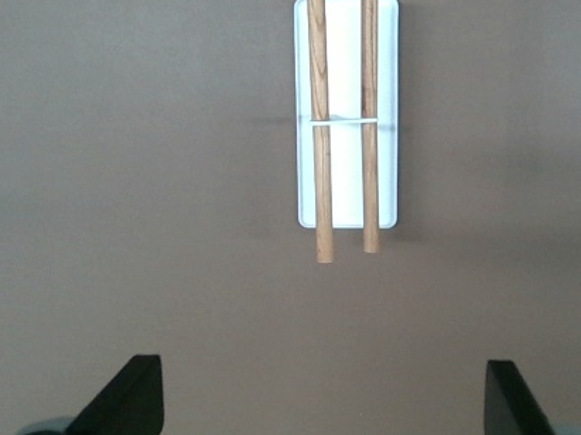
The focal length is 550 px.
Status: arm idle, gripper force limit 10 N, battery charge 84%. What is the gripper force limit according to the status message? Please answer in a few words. 10 N
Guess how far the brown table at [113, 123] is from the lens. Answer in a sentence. The brown table at [113, 123] appears at a camera distance of 61.6 cm.
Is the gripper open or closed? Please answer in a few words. The gripper is open.
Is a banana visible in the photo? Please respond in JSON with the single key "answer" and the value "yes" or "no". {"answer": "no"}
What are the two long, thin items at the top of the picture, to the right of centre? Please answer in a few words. Two wooden sticks.
